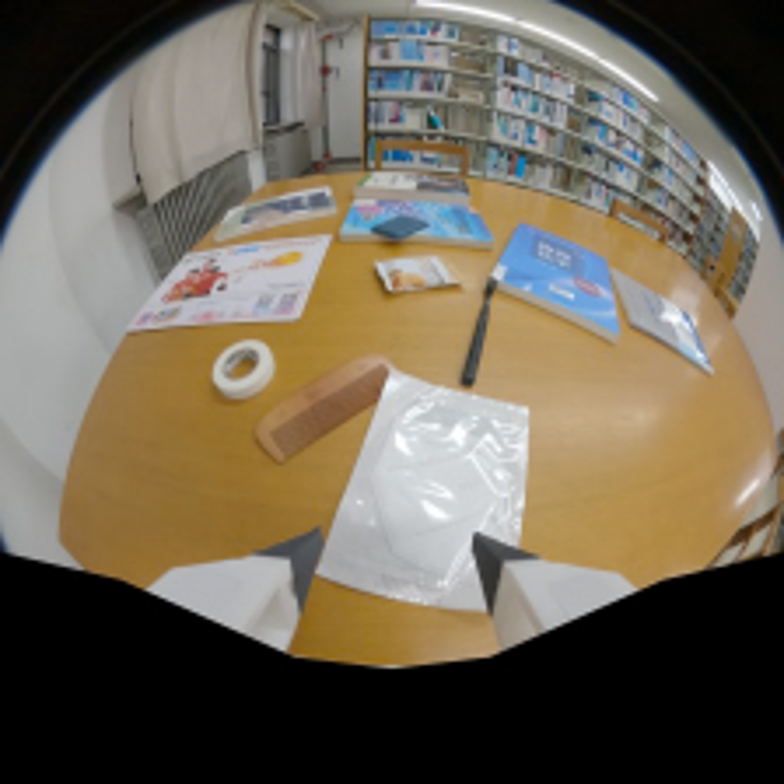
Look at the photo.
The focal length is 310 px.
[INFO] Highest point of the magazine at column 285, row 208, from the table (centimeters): 2
